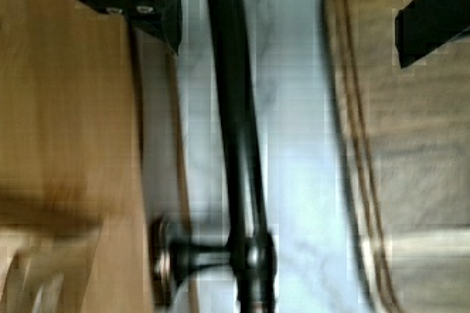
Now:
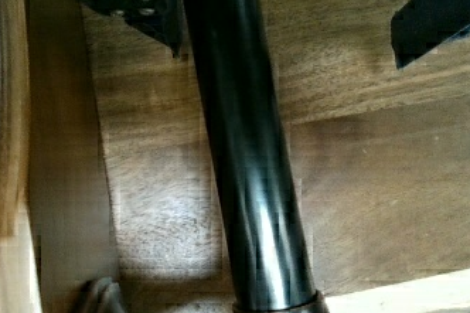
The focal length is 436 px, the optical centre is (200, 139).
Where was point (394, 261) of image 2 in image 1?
out of view
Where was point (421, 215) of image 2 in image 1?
out of view
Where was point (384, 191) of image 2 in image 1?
out of view
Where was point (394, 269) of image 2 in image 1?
out of view
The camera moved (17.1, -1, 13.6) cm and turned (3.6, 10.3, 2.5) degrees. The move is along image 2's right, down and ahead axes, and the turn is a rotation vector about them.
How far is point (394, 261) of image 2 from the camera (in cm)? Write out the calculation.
Match in image 1: out of view, so can't triangulate
Depth ≈ 18.2 cm
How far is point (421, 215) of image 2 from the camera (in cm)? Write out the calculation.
Match in image 1: out of view, so can't triangulate
Depth ≈ 18.4 cm
